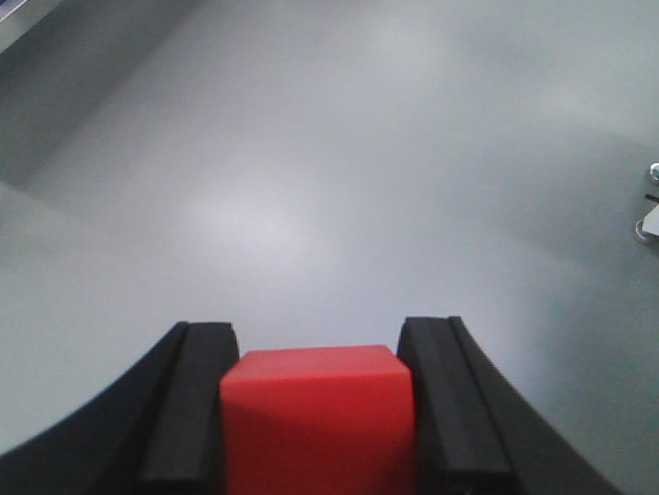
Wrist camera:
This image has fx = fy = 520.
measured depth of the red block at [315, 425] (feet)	0.3
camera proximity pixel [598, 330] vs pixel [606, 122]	pixel [598, 330]
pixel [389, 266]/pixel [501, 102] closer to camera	pixel [389, 266]
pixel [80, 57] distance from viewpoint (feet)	5.1
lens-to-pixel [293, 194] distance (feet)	4.3
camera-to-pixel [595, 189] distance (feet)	4.5
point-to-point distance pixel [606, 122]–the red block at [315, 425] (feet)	5.4
